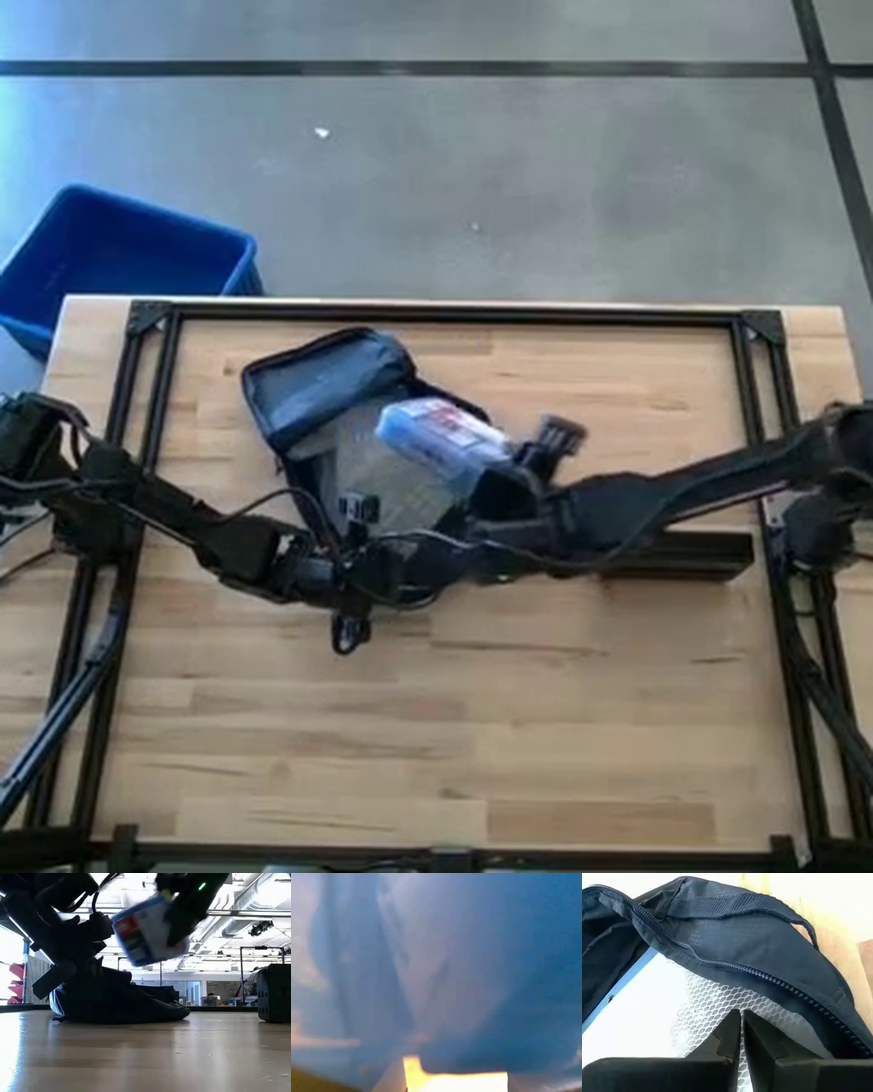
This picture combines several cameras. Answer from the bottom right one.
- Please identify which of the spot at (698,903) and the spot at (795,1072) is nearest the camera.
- The spot at (795,1072).
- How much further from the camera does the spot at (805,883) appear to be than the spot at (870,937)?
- 2.9 centimetres.
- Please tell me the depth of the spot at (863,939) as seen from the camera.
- 12.2 centimetres.
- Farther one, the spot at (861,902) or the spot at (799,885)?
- The spot at (799,885).
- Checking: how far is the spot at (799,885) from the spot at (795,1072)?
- 14.8 centimetres.
